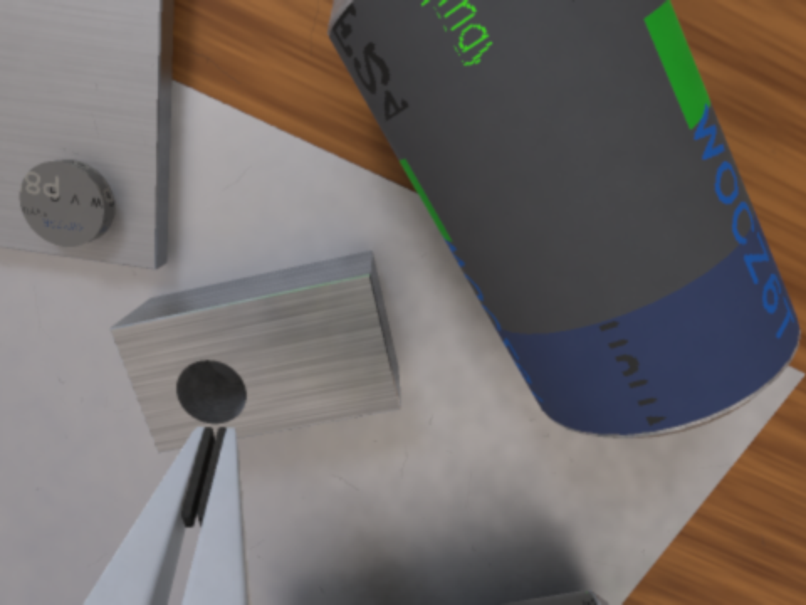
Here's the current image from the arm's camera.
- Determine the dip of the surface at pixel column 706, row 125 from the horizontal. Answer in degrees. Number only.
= 47
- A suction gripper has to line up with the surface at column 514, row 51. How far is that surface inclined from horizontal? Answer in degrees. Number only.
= 9
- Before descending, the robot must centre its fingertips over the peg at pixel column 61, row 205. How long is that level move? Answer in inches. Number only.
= 2.8
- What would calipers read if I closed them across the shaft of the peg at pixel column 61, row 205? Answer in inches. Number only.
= 1.0
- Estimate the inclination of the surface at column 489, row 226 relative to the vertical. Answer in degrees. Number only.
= 45
